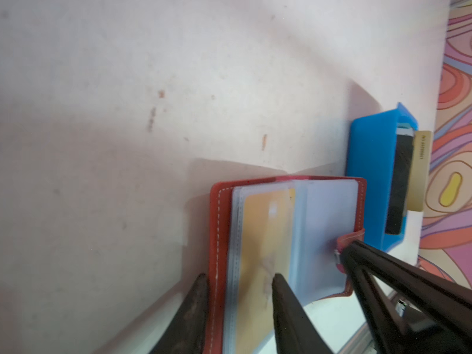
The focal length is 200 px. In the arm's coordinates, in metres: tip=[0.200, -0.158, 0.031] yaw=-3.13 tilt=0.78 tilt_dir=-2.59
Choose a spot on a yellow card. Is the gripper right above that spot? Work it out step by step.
Yellow card: at (423, 137)
Where the gripper would land: (235, 285)
Offset right in the image: about 0.245 m
Offset up in the image: about 0.078 m
Image right, in the arm's axes = (cos(yaw), sin(yaw)) = (cos(-3.13), sin(-3.13)) = (-1.000, -0.012)
Image up, in the arm's axes = (-sin(yaw), cos(yaw)) = (0.012, -1.000)
Move = offset right * image right + offset up * image up = 0.245 * (-1.000, -0.012) + 0.078 * (0.012, -1.000) = (-0.244, -0.081) m
Goal = tip + move = (0.200, -0.158) + (-0.244, -0.081) = (-0.044, -0.239) m
Distance to move = sqrt((-0.244)^2 + (-0.081)^2) = 0.257 m
Lined up (within 0.02 m)? 0.257 >= 0.02, so no
